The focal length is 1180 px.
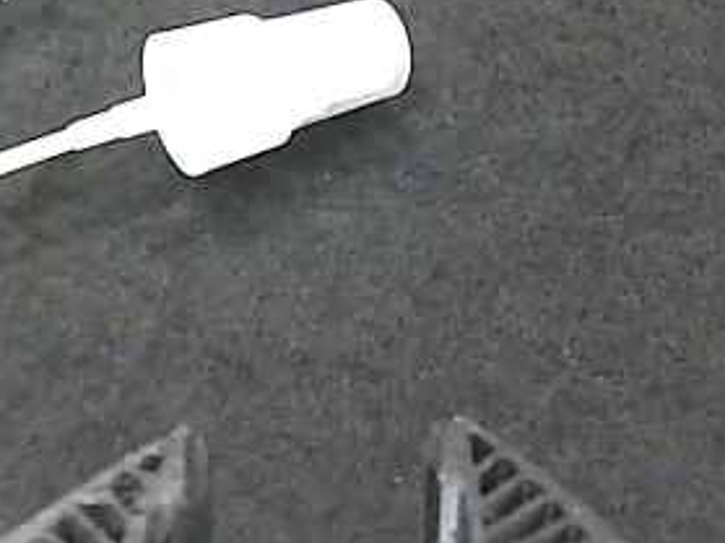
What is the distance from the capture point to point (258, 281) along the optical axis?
19.0 centimetres

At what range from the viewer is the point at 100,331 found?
181mm

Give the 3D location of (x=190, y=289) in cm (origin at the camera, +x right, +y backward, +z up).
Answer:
(-2.7, -18.7, -0.3)

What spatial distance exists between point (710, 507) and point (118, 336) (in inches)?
3.89

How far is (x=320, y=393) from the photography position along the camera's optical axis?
0.610 feet

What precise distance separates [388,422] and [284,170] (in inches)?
1.81

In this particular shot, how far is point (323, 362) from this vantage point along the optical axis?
0.19 meters

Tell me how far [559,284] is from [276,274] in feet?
0.16

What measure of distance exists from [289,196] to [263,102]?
0.062 ft

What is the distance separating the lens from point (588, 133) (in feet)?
0.71

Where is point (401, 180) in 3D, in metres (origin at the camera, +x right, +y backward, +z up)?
(0.007, -0.203, 0.016)

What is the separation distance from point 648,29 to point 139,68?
3.82 inches

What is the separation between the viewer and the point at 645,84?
0.22m

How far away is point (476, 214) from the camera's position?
0.670ft

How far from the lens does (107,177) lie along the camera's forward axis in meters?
0.19

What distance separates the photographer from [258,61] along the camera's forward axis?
0.609ft

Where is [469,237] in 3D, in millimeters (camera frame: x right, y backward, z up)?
(18, -202, 6)
